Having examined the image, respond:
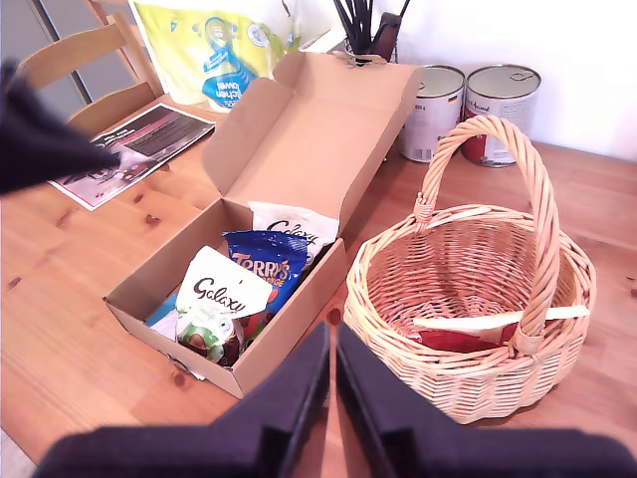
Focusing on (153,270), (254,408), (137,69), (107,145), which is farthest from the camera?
(137,69)

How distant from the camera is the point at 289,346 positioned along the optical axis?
0.491 metres

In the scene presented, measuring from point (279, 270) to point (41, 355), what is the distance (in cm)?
31.4

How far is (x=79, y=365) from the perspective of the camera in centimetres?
53.0

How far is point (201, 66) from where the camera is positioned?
0.855 meters

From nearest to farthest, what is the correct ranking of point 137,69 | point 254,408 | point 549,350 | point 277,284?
point 254,408
point 549,350
point 277,284
point 137,69

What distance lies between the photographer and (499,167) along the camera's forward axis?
693 millimetres

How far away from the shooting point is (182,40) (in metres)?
0.828

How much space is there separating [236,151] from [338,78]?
0.183m

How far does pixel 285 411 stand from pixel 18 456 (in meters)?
0.520

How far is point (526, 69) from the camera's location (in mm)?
659

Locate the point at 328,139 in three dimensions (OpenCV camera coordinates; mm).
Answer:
(5, -138, 613)

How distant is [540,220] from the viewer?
28.1cm

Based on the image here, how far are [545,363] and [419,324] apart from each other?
0.107 meters

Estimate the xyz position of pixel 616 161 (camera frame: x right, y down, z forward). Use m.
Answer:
(0.429, -0.117, 0.667)

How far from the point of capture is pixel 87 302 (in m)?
0.602

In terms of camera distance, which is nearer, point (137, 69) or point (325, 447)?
point (325, 447)

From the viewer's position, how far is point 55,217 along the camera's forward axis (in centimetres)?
75.1

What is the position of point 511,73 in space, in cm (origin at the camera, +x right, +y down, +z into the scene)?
(27.1, -24.5, 66.0)

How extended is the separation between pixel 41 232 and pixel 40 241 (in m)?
0.024

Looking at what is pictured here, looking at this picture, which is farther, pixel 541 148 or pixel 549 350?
pixel 541 148

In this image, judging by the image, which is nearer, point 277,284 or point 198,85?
point 277,284
